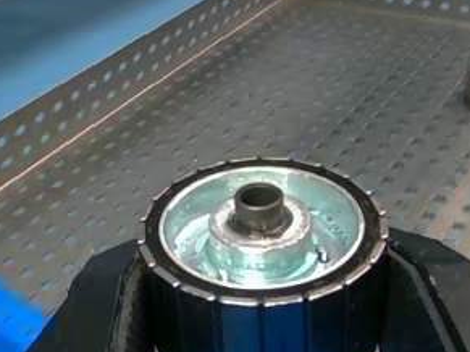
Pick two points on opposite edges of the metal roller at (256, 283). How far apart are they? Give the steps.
Physical size ≈ 3.1 cm
Edge pixels: (150, 279), (381, 289)
Size in pixels = sqrt((381 - 150)^2 + (289 - 279)^2) = 231 px
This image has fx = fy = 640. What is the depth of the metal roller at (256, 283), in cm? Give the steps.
Distance = focal length * physical size / size in pixels = 640 * 3.1 / 231 = 8.6 cm
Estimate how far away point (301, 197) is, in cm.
9.8
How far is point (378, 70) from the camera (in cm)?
42.4
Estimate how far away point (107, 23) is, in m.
0.514
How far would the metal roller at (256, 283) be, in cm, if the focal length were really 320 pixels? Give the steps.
Distance = focal length * physical size / size in pixels = 320 * 3.1 / 231 = 4.3 cm
